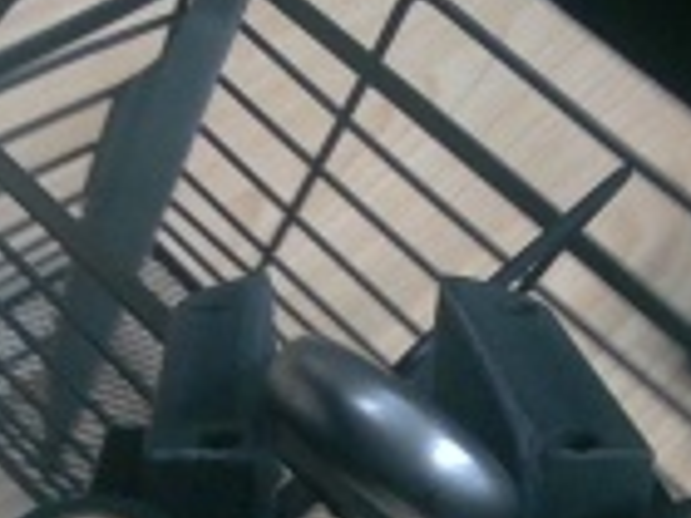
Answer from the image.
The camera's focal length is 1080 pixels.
farther item, pixel [91, 189] vs the utensil at [392, 451]: Pixel [91, 189].
distance between pixel [471, 150] and the utensil at [392, 451]: 155 millimeters.
camera depth of pixel [91, 259]: 183 millimeters.
closest between pixel [658, 2] and pixel [471, 150]: Pixel [471, 150].
farther from camera (pixel [343, 125] vs pixel [510, 244]): Pixel [510, 244].
pixel [91, 259] distance from pixel [658, 2]: 1293 millimeters.
